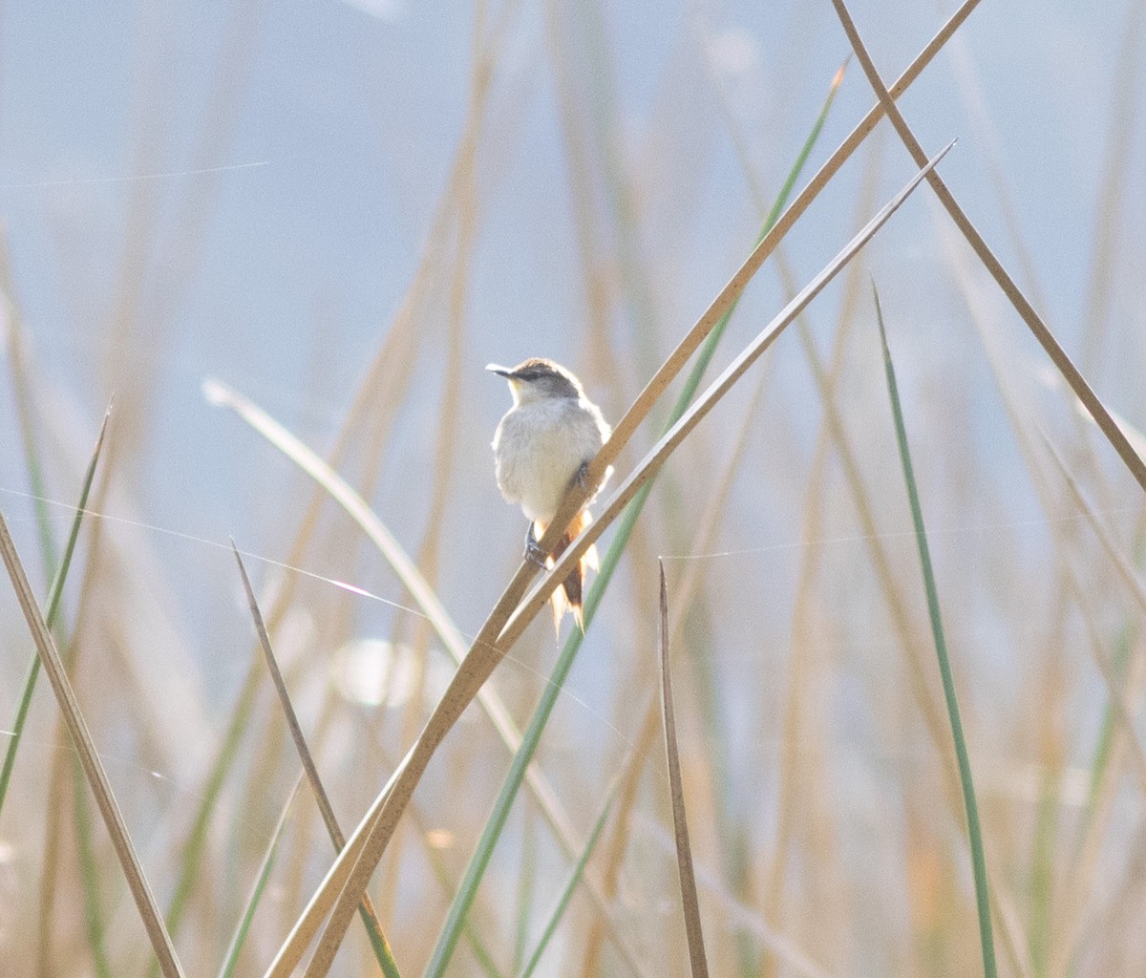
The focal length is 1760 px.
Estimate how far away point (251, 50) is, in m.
0.861
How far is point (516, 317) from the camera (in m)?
1.056
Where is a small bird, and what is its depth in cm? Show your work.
Location: (548, 462)
Edges: (539, 356), (560, 625)
Size in the image = sqrt((560 - 539)**2 + (625 - 356)**2) = 270 px
True size ~ 11.5 cm
Distance from the camera = focal length * true size / size in the image = 1760 * 11.5 / 270 = 75.0 cm
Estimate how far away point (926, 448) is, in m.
1.021
